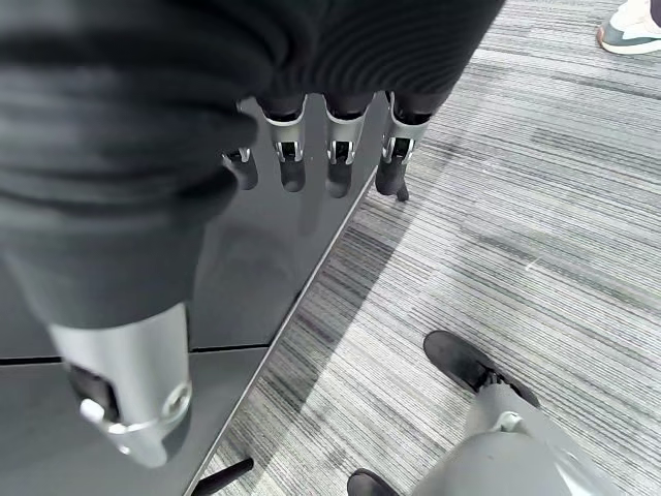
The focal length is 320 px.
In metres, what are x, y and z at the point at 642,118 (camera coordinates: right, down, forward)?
(0.551, -0.241, 0.540)

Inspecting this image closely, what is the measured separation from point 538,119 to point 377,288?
435mm

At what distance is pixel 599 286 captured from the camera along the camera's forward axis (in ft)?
1.70

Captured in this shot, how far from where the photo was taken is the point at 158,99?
0.05 meters

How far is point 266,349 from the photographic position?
0.48 meters

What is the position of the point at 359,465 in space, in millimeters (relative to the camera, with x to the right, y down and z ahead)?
(85, 374, 605)

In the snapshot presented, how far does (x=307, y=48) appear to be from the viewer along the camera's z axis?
0.07m

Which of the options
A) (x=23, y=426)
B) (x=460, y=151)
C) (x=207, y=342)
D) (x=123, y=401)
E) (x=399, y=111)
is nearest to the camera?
(x=123, y=401)

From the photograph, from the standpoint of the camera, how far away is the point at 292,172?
171 mm

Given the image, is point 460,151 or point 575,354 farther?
point 460,151

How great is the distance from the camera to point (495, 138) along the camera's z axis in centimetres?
63.8

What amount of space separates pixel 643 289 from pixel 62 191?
700 mm

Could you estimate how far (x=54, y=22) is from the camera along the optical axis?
0.04 metres

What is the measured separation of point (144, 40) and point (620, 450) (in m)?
0.69

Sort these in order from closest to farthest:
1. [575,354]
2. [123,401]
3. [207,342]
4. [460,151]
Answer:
[123,401] < [207,342] < [575,354] < [460,151]

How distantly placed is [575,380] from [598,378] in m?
0.03

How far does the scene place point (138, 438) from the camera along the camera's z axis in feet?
0.23

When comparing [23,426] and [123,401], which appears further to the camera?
[23,426]

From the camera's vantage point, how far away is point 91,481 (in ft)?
1.06

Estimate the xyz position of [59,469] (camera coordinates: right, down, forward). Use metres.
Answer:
(-0.226, 0.184, 0.290)

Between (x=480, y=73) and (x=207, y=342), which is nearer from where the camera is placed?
(x=207, y=342)

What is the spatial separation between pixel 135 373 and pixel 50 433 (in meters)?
0.30

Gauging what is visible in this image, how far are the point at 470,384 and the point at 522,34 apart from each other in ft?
2.27
